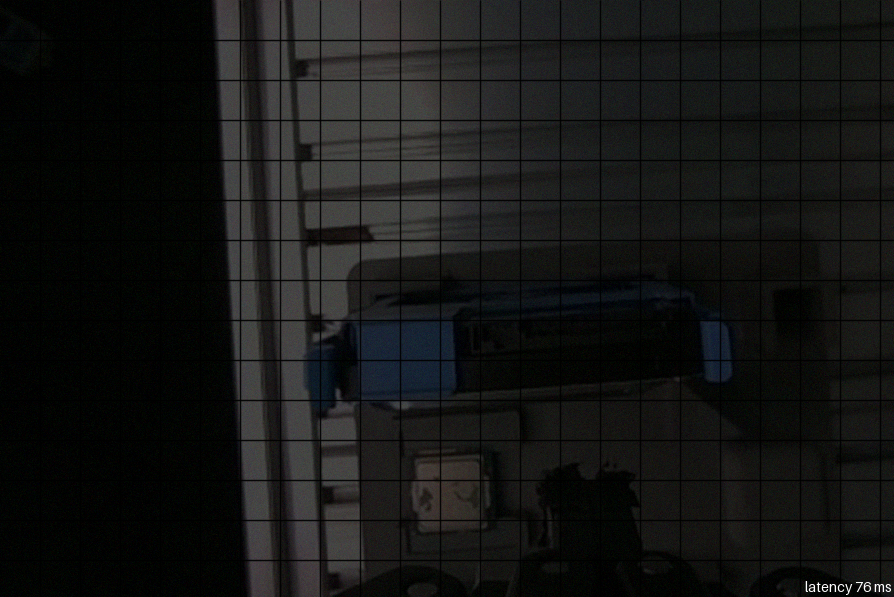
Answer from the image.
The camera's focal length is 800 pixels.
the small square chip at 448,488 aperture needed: 1.4 inches
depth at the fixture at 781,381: 14.5 inches
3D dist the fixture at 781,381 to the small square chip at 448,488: 6.3 inches
